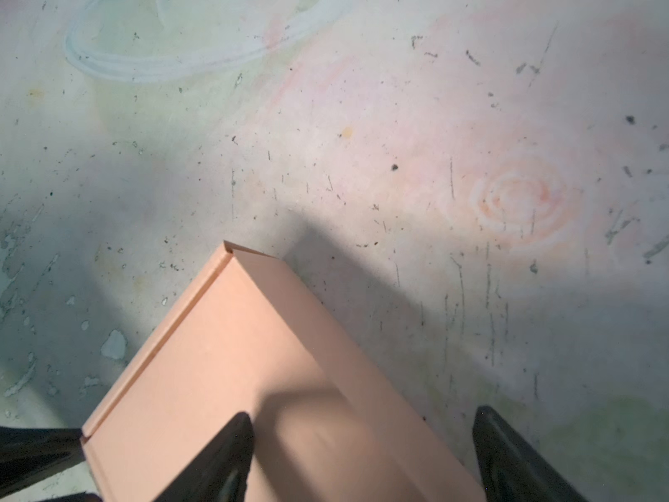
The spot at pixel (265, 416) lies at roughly 3.8 in from the camera.
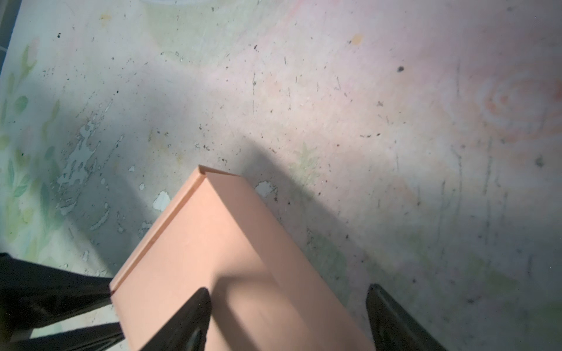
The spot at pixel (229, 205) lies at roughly 4.1 in from the camera.
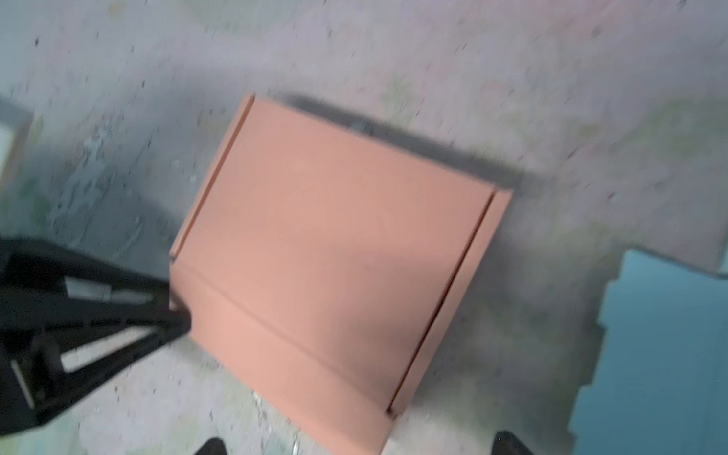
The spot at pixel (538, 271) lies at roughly 6.7 in from the camera.
